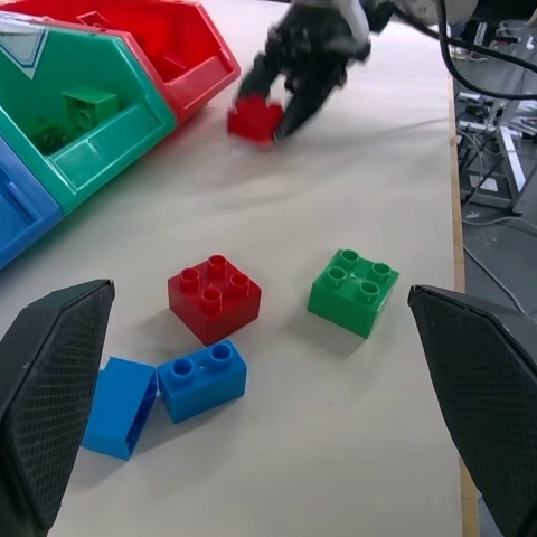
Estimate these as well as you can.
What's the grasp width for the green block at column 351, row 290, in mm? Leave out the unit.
32

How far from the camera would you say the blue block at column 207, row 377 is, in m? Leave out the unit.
0.17

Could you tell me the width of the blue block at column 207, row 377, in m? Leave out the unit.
0.02

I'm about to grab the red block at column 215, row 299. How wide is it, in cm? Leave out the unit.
4

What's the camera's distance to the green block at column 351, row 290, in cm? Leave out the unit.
21

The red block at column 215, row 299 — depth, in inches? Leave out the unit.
8

